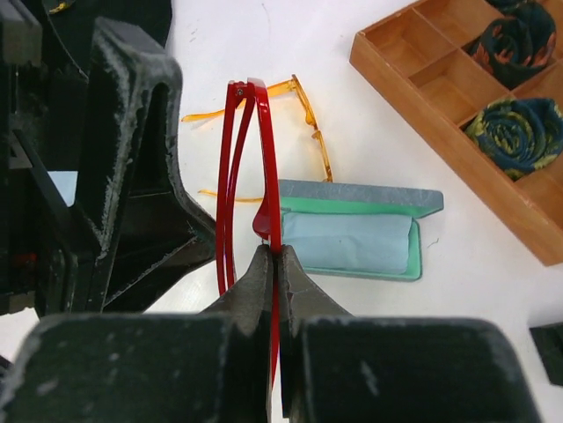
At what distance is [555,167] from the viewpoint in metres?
0.387

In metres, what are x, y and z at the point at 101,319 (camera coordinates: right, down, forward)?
(-0.018, 0.011, 0.035)

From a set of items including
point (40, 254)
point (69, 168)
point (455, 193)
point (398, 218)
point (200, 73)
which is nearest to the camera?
point (40, 254)

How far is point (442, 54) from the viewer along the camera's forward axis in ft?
1.435

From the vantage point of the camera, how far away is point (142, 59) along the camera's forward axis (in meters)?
0.065

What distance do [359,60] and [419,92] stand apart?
10.0 cm

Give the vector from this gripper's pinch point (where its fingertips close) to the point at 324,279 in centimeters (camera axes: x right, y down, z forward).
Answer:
(4.7, 5.4, 21.5)

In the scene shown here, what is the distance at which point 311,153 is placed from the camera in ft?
1.377

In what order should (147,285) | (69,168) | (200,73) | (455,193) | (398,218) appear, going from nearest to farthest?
(147,285) < (69,168) < (398,218) < (455,193) < (200,73)

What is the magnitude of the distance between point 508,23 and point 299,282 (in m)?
0.477

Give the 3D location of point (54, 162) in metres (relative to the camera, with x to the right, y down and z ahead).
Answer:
(-0.112, -0.025, 0.168)

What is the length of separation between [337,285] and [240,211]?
0.441ft

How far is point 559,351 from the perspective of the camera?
305 millimetres

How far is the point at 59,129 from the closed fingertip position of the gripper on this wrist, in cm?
11.7

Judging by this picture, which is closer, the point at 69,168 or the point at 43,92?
the point at 43,92

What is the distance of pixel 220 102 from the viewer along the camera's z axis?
1.474 ft

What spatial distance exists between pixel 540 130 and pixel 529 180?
6.0cm

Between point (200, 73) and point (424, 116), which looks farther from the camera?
point (200, 73)

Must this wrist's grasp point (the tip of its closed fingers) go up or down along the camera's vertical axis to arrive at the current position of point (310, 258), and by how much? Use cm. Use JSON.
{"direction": "down", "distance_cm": 3.3}

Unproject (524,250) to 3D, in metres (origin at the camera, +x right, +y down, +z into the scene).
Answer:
(0.267, 0.042, 0.373)

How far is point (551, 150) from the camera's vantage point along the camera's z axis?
347 millimetres

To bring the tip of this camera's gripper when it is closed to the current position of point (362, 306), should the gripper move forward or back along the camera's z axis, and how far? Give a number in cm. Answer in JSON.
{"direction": "forward", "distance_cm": 20.5}

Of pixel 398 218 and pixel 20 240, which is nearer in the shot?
pixel 20 240

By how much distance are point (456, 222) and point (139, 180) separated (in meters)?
0.376

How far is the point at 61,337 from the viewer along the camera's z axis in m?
0.033

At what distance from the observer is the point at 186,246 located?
144 mm

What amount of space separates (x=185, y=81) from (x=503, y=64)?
38.9cm
